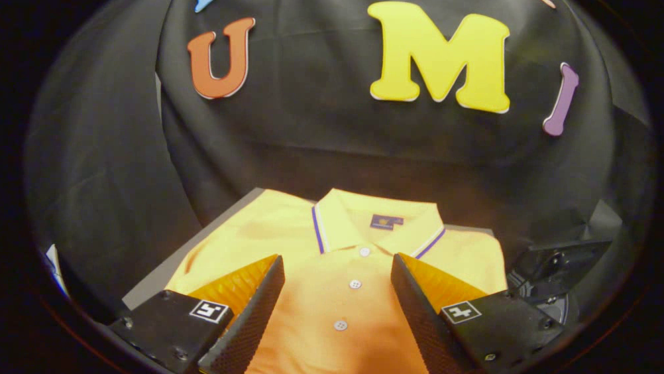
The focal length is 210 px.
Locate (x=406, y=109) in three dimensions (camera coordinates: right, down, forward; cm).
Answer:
(17.8, -21.3, 45.8)

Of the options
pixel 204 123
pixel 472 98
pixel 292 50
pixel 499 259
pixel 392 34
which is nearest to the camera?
pixel 499 259

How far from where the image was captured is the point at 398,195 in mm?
620

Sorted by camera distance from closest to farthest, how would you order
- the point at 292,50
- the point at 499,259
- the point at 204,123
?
the point at 499,259, the point at 292,50, the point at 204,123

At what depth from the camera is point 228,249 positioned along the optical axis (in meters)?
0.202

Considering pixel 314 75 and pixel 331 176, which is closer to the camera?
pixel 314 75

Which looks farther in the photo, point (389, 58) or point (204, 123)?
point (204, 123)

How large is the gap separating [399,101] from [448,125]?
0.145 m

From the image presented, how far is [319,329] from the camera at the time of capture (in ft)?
0.397

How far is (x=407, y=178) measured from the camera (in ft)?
1.900

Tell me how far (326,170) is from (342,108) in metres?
0.214

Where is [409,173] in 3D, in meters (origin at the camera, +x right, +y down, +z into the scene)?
(0.216, -0.042, 0.567)

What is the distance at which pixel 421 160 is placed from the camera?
0.536 meters

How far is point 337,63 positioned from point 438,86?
249 mm

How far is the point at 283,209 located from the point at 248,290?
184 mm

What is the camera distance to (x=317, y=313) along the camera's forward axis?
13.4 centimetres

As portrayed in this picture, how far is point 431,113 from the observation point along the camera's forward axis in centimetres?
44.6

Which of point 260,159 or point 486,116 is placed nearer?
point 486,116

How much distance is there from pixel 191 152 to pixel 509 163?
3.841 feet

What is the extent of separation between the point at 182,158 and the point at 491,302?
1017 mm

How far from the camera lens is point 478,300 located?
0.065 meters

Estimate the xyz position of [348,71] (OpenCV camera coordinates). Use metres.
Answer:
(0.037, -0.315, 0.437)

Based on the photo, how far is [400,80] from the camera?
0.410 meters
